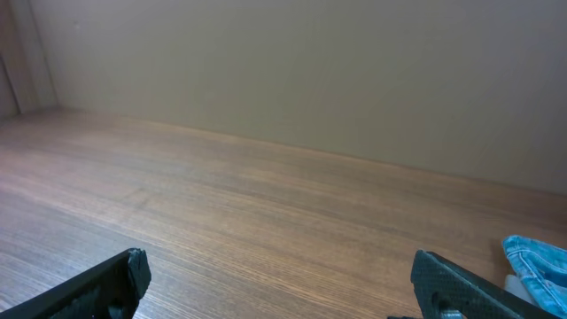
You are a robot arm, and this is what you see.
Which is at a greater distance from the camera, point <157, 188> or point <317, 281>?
point <157, 188>
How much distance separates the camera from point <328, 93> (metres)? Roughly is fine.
approx. 0.59 meters
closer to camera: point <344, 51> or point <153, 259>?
point <153, 259>
